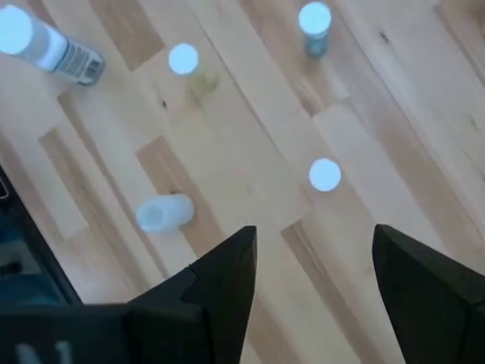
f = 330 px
Euclidean distance, fingertips → the small pale bottle at (185,65)? No need to be exact. Write numbers in words.
Twenty-three centimetres.
